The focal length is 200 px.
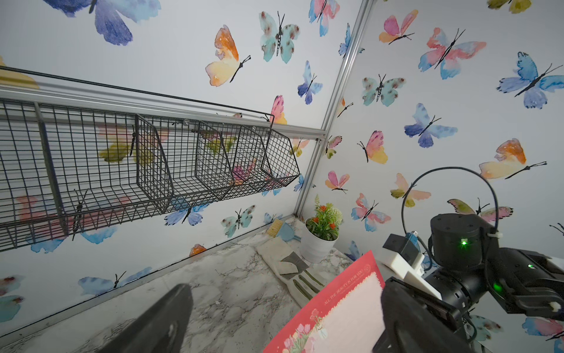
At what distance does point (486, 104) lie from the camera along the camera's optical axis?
22.36 inches

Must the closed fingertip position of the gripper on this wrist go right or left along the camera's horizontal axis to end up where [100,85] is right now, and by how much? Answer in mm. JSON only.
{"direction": "left", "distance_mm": 271}

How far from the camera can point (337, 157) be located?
2.874 feet

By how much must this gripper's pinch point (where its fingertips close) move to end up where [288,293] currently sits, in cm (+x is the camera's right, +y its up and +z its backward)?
(1.3, -26.8, -49.6)

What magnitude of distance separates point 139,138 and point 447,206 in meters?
0.87

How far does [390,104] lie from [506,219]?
468 millimetres

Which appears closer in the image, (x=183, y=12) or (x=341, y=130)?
(x=183, y=12)

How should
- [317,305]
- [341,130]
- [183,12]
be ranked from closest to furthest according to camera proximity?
1. [317,305]
2. [183,12]
3. [341,130]

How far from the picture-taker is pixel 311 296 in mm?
593

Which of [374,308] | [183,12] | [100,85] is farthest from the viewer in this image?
[183,12]

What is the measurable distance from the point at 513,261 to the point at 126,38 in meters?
0.61

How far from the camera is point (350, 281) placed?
0.23 meters

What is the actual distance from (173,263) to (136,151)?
1.146 feet

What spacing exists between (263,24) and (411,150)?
1.966 feet

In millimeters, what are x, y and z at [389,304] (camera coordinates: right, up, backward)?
(46, -52, -88)

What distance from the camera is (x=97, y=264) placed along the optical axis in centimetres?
42.3

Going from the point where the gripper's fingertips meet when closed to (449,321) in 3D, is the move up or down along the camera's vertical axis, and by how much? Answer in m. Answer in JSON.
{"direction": "down", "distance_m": 0.105}

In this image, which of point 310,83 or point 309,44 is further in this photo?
point 310,83

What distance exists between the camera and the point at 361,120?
0.79 m

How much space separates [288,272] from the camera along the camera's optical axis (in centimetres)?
65.2

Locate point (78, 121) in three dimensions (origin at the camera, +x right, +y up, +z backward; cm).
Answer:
(-30.8, 8.2, -29.5)

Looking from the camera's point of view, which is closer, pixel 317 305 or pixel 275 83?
pixel 317 305

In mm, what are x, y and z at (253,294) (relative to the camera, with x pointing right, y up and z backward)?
(-88, -301, -554)

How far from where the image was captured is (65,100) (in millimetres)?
274

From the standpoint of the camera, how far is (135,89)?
0.33 meters

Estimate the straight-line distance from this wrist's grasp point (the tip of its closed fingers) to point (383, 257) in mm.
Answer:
202

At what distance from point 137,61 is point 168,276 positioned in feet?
1.55
